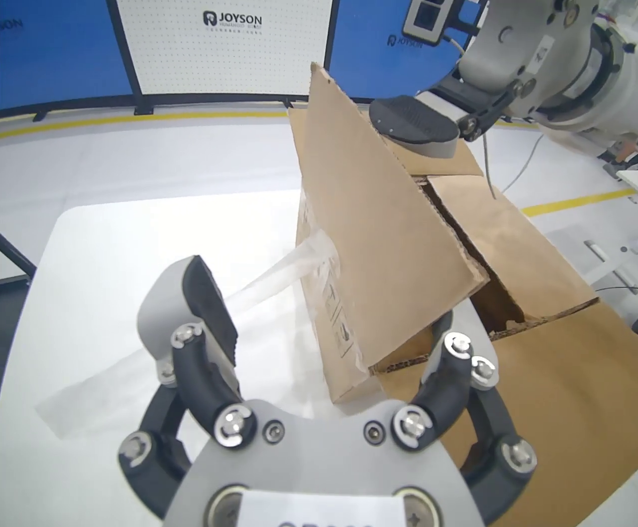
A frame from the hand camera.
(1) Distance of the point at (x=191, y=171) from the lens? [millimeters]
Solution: 1515
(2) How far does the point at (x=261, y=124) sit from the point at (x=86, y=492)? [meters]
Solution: 2.25
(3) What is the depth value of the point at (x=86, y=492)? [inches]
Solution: 8
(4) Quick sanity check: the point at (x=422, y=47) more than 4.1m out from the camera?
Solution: No
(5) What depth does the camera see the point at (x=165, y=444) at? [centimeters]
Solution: 7
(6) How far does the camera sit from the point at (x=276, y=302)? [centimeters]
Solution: 37
